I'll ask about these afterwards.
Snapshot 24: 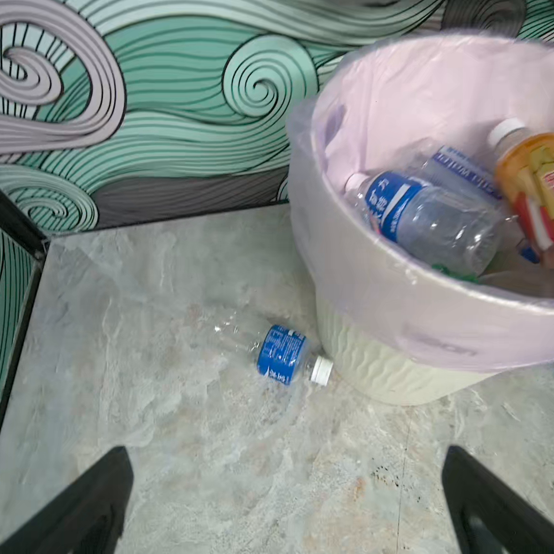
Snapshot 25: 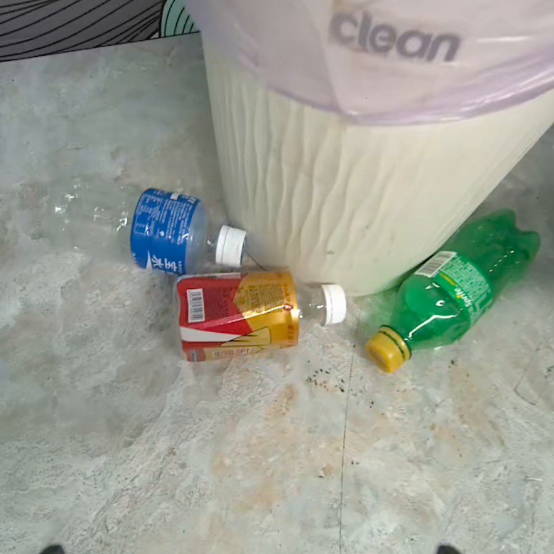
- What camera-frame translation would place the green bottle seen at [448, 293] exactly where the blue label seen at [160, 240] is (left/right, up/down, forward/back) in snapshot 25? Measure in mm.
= 221 to the left, 39 up, 13 forward
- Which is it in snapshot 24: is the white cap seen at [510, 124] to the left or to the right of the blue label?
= right
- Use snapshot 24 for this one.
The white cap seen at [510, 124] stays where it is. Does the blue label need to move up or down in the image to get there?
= up
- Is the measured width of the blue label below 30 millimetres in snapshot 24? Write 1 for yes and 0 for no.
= 0
